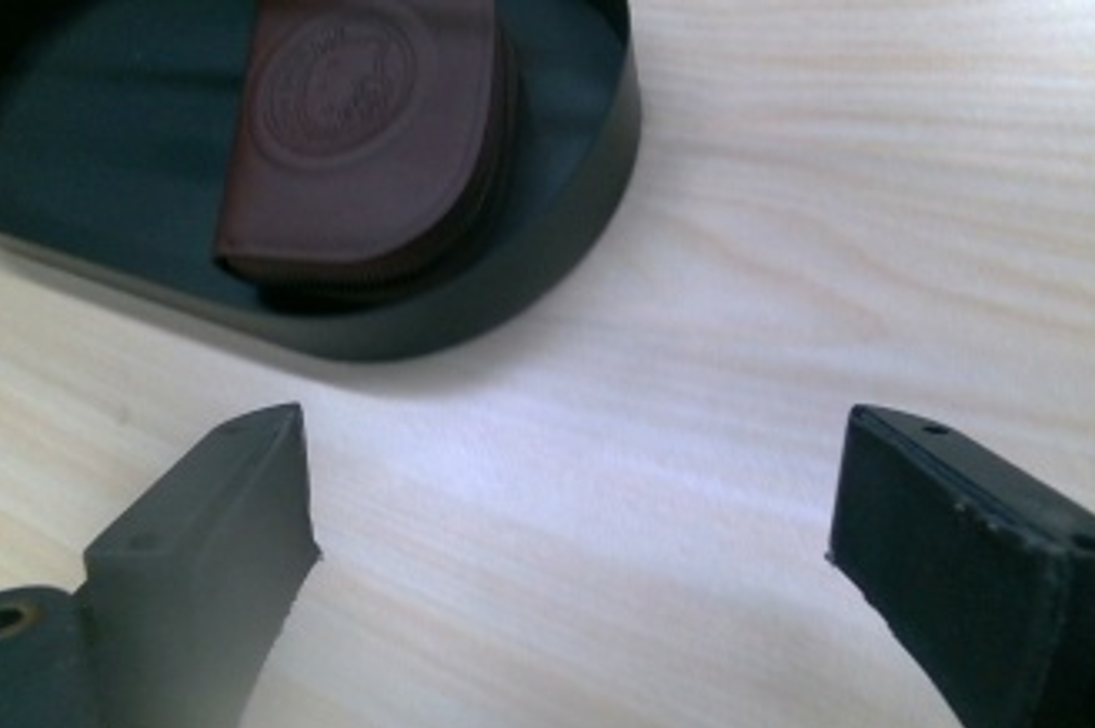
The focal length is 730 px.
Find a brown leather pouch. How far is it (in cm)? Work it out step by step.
Position in the image: (368, 171)
Opposite edges: (235, 150), (509, 150)
Span in the image = 509 − 235 = 274 px
Actual span ≈ 8.2 cm
Depth = focal length × actual span / span in the image = 730 × 8.2 / 274 = 21.8 cm
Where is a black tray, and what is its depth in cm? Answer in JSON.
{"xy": [68, 115], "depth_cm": 29.6}
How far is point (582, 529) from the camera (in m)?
0.177
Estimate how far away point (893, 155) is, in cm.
18.7
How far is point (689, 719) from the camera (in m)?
0.157
